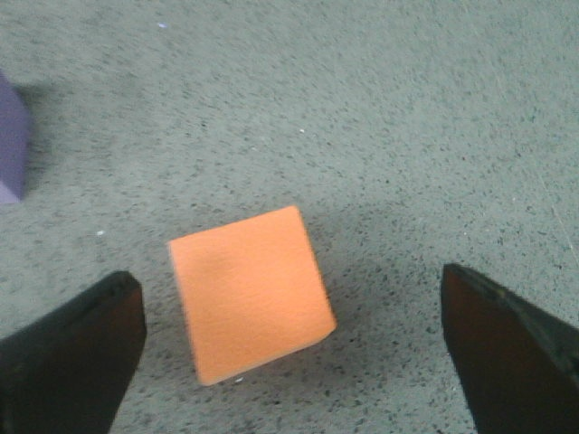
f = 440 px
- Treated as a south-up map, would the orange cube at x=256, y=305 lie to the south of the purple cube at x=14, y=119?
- no
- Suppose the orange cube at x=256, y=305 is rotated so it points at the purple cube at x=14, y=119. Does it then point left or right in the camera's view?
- left
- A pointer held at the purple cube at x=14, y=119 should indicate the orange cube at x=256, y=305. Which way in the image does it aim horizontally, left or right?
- right
